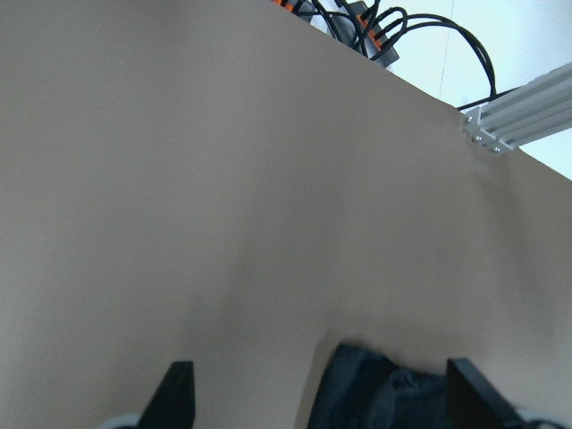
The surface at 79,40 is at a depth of 30.5 cm.
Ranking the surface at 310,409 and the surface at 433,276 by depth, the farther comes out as the surface at 433,276.
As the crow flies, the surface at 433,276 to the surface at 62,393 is 31.6 cm.
